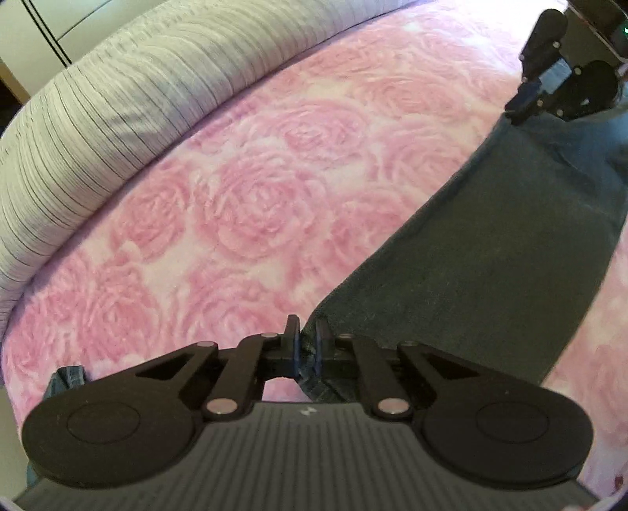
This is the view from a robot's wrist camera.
In this photo, of the point at (x=515, y=204) and the point at (x=119, y=227), the one closer to the camera is the point at (x=515, y=204).
The real-world distance between the point at (x=232, y=399) and the point at (x=443, y=317) is approximately 12.7 cm.
The point at (x=443, y=317) appears at a camera distance of 15.0 cm.
Depth comparison of the point at (x=207, y=273) and the point at (x=175, y=418): the farther is the point at (x=207, y=273).
The direct distance between the point at (x=505, y=272) and the point at (x=119, y=227) works out to 30.4 cm.
Measured from the camera, the point at (x=232, y=399) is 6.4 cm away.
